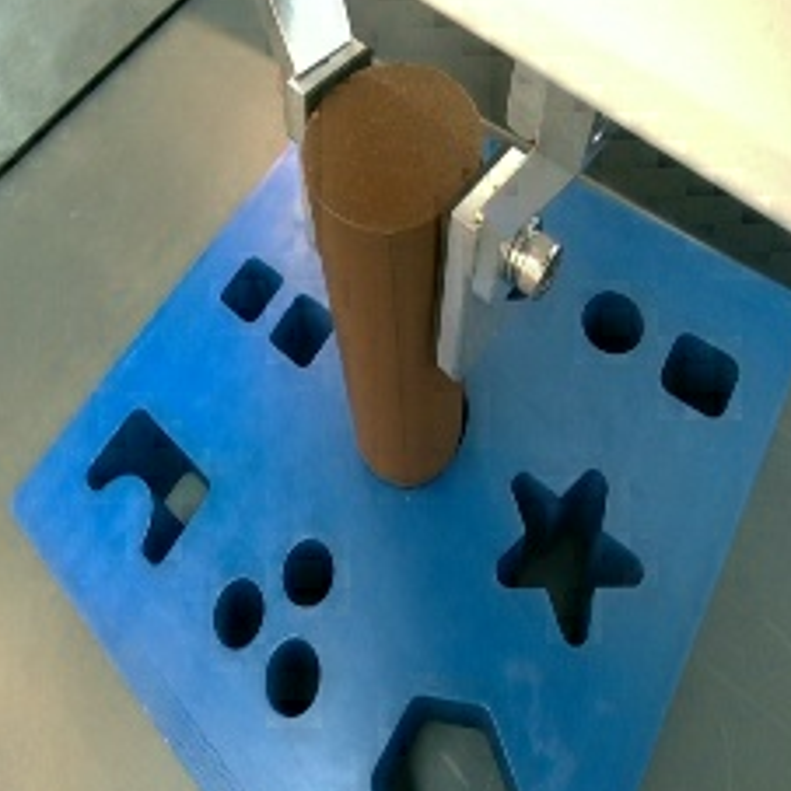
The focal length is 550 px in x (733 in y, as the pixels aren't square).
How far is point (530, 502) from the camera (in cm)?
20.1
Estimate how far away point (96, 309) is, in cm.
33.0
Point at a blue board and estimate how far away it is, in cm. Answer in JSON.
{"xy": [656, 372], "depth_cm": 20.0}
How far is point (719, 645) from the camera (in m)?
0.207
